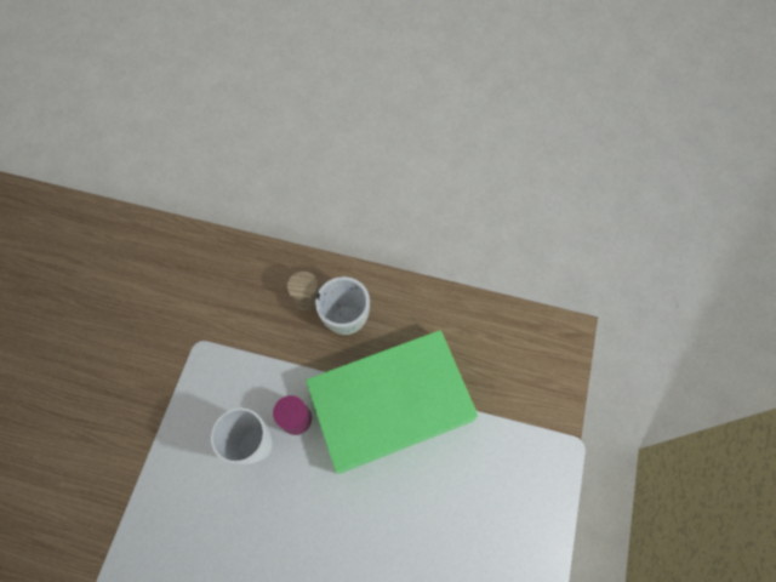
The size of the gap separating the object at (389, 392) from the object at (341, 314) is 1.3 inches.
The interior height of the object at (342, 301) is 2.1 inches.
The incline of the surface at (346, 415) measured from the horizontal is 0°.
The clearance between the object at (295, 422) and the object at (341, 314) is 3.1 inches.
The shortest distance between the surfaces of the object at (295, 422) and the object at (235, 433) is 0.4 inches.
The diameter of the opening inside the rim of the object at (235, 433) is 1.8 inches.
